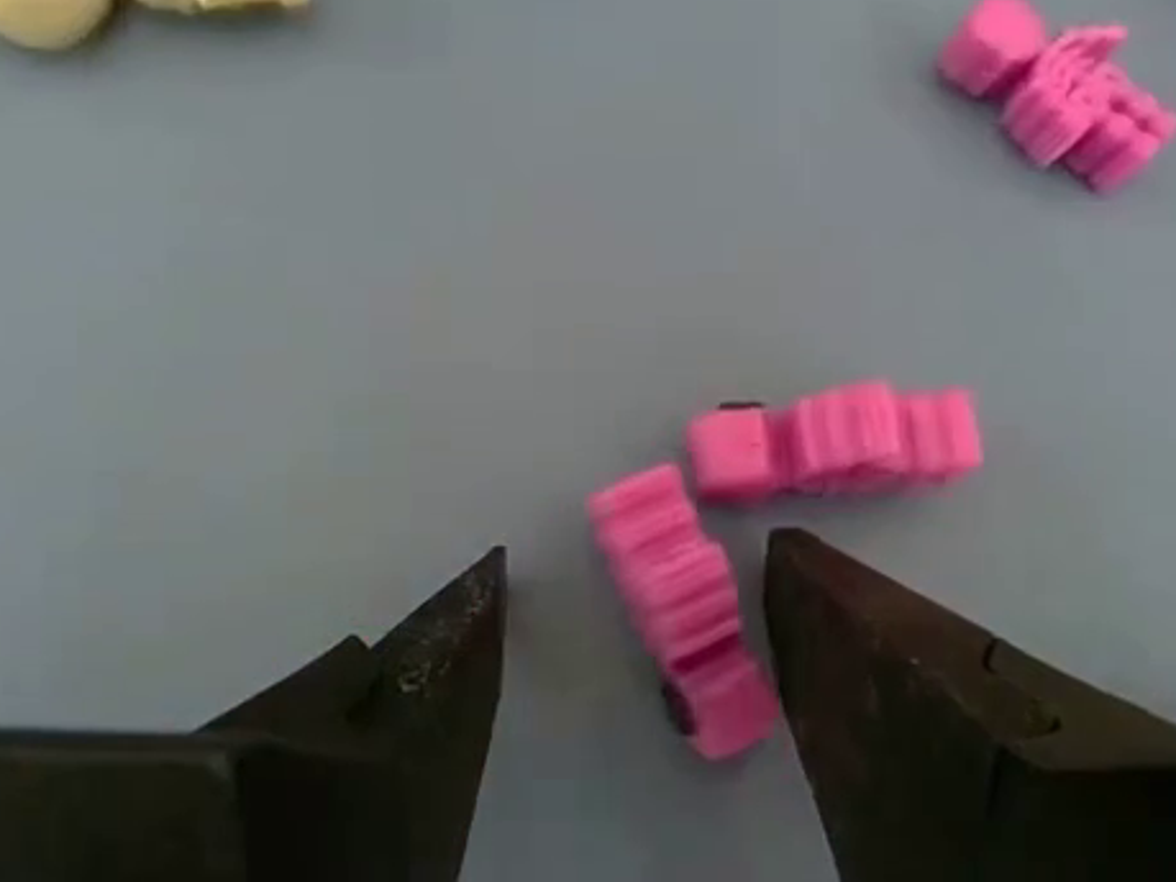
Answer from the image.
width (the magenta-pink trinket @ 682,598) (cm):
1.2
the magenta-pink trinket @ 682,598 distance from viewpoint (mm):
96
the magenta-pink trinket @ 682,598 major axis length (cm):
3.4
